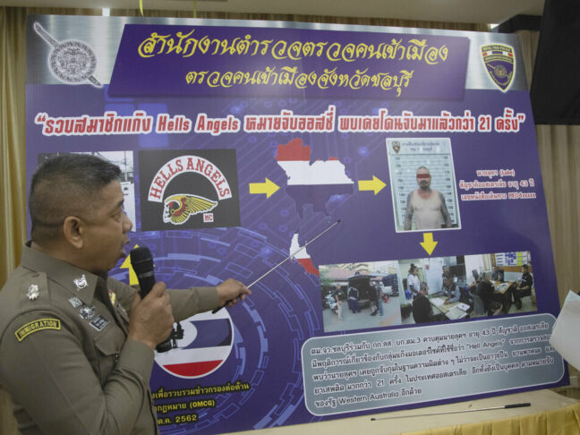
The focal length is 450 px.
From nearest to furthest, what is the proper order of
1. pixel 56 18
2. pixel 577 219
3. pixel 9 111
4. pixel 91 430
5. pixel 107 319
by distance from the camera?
pixel 91 430
pixel 107 319
pixel 56 18
pixel 9 111
pixel 577 219

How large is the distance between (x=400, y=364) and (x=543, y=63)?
6.43 ft

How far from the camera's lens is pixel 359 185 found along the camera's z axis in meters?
2.24

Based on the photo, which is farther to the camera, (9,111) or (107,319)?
(9,111)

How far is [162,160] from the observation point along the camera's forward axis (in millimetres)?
2066

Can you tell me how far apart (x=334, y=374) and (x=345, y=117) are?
4.10 feet

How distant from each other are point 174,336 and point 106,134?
3.13ft

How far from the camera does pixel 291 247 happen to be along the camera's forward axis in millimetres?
2141

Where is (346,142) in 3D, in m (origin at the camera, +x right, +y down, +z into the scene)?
(0.29, -0.38, 2.26)

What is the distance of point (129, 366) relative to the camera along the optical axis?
1.12 m

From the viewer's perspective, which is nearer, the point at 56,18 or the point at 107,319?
the point at 107,319

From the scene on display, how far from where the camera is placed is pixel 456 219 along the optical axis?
91.7 inches

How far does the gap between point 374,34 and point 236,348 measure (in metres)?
1.72

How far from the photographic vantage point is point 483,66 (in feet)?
8.08

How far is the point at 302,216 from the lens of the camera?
2167 mm

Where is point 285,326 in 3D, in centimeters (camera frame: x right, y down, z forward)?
(-2, 51, 210)

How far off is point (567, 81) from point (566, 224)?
1517 millimetres

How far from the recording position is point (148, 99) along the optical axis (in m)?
2.08

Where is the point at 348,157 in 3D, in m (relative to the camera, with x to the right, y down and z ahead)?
(0.29, -0.30, 2.25)

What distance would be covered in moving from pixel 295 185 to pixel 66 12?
2.31m

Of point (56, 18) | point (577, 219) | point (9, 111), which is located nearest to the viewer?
point (56, 18)

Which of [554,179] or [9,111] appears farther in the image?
[554,179]

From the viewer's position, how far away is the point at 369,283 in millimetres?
2199
